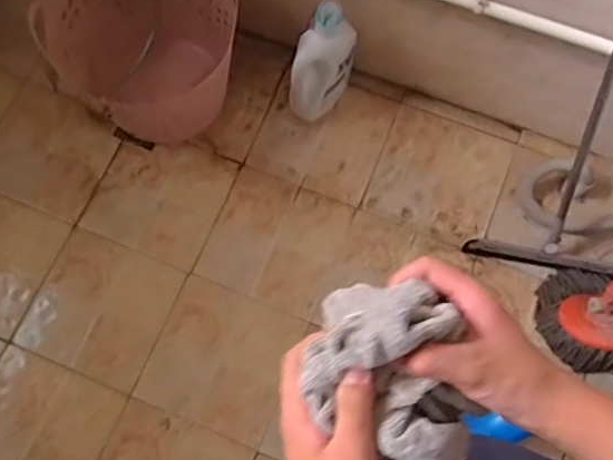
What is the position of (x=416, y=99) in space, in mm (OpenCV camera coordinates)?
(269, -320, 1612)

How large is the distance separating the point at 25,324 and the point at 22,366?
0.094 m

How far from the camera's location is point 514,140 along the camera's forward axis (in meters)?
1.603

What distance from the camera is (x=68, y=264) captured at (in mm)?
1456

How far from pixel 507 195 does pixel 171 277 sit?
79.8 cm

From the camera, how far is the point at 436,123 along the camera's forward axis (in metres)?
1.622

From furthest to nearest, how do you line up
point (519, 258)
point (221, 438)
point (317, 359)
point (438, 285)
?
point (519, 258)
point (221, 438)
point (438, 285)
point (317, 359)

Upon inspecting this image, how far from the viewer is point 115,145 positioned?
1.550m

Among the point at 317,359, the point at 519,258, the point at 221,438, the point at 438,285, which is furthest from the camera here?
the point at 519,258

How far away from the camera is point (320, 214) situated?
1.539 meters

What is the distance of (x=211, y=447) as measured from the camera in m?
1.349

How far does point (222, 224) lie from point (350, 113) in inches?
16.93

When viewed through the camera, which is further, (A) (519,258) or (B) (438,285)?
(A) (519,258)

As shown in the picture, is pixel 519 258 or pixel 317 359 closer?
pixel 317 359

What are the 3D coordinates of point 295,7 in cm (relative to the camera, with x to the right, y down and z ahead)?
(-2.5, -51.5, 151.0)

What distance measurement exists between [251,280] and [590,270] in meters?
0.756

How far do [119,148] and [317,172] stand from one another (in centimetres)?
48.1

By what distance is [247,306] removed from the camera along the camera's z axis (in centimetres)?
145.7

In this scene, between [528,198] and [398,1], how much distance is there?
53.7 centimetres

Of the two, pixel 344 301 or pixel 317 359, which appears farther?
pixel 344 301

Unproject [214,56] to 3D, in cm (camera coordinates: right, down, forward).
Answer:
(-22.5, -42.4, 158.4)

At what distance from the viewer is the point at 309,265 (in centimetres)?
148.4

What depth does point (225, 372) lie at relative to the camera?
140.6 cm
